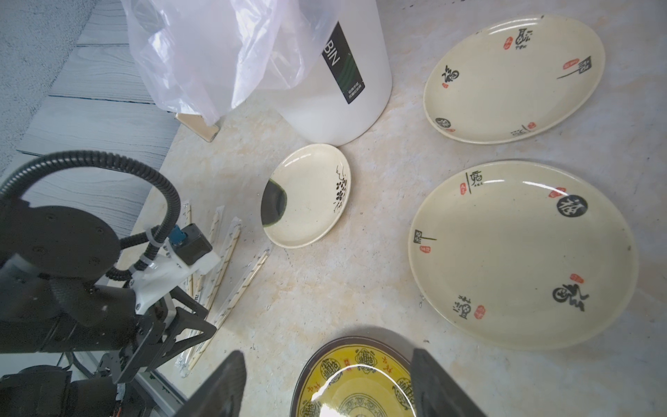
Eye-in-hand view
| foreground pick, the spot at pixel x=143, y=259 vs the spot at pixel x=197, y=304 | The spot at pixel x=143, y=259. |
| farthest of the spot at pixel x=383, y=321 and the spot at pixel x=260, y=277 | The spot at pixel x=260, y=277. |
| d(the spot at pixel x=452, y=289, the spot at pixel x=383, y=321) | 73mm. |
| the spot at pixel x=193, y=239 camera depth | 245mm. |
